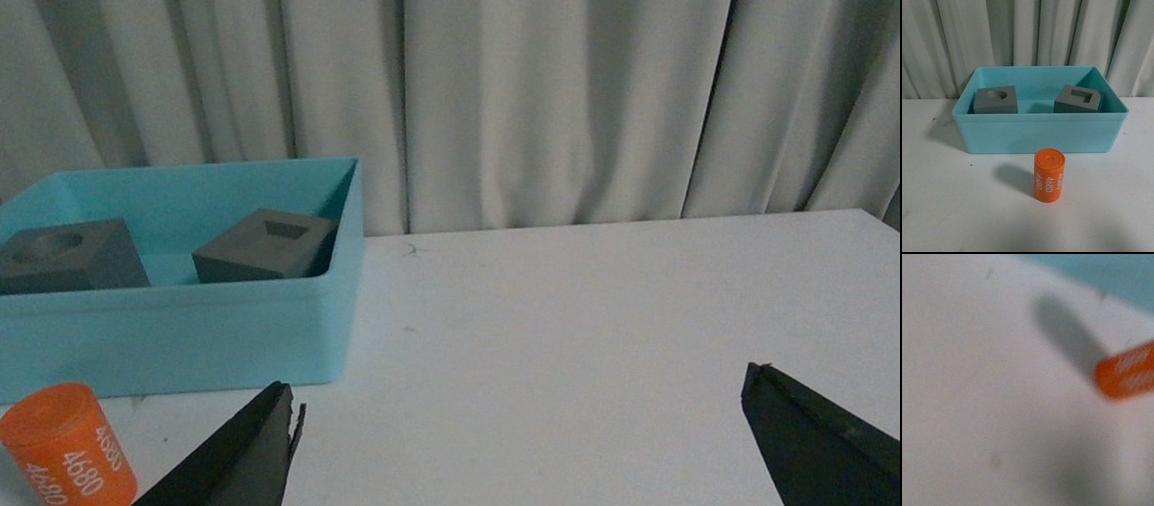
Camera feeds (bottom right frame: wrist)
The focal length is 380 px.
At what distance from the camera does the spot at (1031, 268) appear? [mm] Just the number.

354

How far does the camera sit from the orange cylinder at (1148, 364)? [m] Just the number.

0.317

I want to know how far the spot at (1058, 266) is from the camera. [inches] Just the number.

14.2

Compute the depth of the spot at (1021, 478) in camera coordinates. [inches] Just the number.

11.5

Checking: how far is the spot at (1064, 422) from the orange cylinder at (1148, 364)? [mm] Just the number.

84

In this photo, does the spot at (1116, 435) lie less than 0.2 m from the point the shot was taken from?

No

